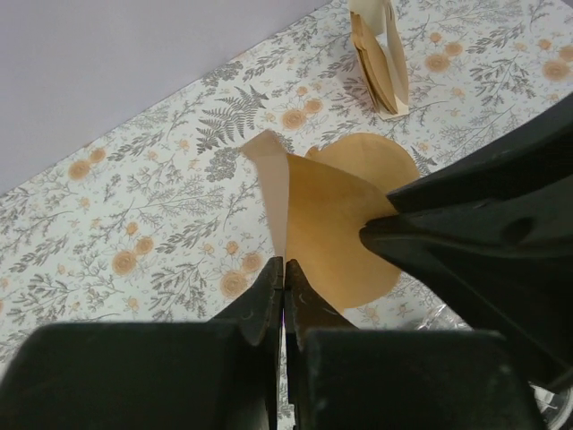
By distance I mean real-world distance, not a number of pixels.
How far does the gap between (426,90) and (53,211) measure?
0.662 meters

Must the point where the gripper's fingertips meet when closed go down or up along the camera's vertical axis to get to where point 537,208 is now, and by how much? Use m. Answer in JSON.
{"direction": "up", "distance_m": 0.022}

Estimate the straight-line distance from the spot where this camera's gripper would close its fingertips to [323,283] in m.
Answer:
0.046

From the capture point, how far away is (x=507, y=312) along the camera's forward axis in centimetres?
10.2

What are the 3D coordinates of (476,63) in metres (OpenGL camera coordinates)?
(0.316, 0.259, -0.578)

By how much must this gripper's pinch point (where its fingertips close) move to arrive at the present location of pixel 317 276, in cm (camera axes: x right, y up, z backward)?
(1.7, -1.1, -3.4)

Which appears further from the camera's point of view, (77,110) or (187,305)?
(77,110)

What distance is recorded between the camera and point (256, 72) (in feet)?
2.068

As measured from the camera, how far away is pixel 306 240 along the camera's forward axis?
0.545 feet

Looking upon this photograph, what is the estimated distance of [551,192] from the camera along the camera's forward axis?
0.256 ft

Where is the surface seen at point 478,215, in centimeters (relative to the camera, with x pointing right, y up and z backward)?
(5.3, 0.1, -9.6)

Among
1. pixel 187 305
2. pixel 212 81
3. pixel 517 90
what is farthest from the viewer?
pixel 212 81

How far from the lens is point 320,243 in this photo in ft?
0.546

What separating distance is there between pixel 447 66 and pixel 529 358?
59.5 centimetres

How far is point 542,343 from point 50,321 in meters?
0.625

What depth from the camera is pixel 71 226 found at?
0.577 m

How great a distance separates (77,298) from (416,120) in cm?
60.3

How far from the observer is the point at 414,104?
0.568m

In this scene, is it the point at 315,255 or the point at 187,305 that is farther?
the point at 187,305

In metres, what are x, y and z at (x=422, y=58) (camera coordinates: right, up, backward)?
(0.230, 0.274, -0.594)

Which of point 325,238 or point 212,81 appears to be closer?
point 325,238

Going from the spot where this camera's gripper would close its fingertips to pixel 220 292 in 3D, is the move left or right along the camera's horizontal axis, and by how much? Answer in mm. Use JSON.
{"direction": "left", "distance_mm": 96}

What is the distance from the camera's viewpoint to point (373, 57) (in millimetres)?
513

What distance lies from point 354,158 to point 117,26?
0.411 metres

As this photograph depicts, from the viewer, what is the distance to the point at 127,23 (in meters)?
0.499

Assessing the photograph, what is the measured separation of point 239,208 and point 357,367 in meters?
0.524

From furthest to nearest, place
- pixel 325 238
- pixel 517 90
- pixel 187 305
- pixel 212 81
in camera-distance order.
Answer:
1. pixel 212 81
2. pixel 517 90
3. pixel 187 305
4. pixel 325 238
